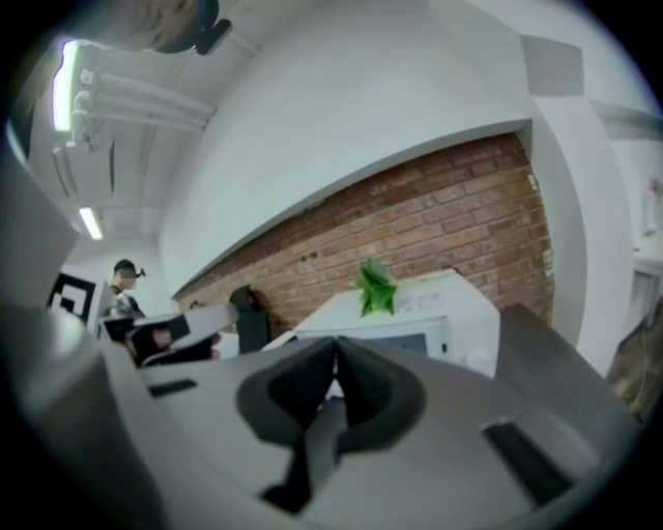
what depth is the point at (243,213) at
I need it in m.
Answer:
It's roughly 0.779 m from the lens.
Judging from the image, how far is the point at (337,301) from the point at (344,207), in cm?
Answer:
~40.7 cm
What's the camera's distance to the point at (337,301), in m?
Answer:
It's 0.513 m away.
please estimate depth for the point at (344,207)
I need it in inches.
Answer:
Looks like 26.3 in.
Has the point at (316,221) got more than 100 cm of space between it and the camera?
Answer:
Nope.
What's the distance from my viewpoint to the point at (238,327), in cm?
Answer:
Estimated at 99.9 cm.
